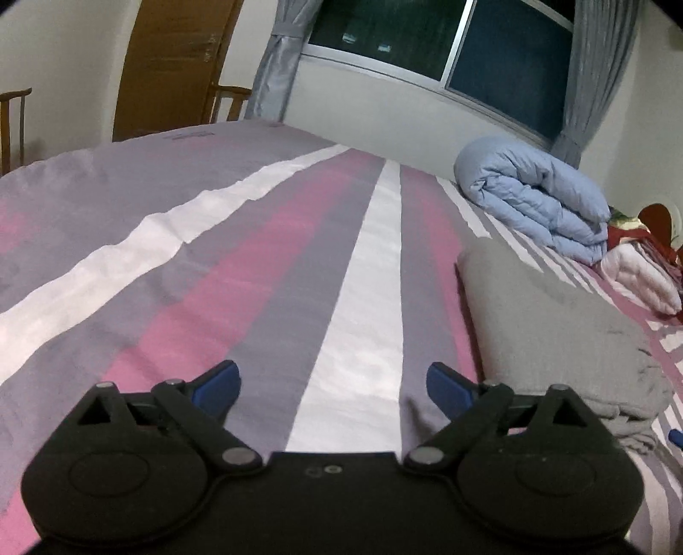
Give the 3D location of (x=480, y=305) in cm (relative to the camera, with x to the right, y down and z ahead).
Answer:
(12.2, 1.3, 24.5)

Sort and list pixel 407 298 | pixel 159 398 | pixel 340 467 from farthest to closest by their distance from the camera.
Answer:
pixel 407 298 → pixel 159 398 → pixel 340 467

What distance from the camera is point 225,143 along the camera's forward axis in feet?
2.086

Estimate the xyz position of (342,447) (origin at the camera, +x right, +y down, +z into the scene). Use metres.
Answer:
(0.004, 0.073, 0.136)

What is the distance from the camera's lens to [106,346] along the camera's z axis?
0.144 meters

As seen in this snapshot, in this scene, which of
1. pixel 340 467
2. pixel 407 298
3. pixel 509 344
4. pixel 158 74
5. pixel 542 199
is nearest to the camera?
pixel 340 467

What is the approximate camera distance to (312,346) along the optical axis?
0.195 m

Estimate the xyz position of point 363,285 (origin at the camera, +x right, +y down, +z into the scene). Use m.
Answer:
(0.026, -0.004, 0.278)

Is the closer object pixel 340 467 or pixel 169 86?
pixel 340 467

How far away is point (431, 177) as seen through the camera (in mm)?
1057

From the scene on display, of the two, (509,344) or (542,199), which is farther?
(542,199)

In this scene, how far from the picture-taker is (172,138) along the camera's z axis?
1.869 feet

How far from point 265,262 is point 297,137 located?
86.2cm

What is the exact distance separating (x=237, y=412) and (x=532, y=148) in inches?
39.45

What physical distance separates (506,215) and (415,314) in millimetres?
712

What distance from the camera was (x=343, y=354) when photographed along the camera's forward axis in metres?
0.195

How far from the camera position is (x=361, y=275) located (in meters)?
0.293

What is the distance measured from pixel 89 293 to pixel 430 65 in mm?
1845

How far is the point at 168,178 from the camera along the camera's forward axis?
1.245 feet

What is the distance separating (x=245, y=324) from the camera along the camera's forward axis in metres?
0.195

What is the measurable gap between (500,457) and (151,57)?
2.291 metres

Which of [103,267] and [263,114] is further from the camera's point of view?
[263,114]

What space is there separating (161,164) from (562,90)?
2.105m
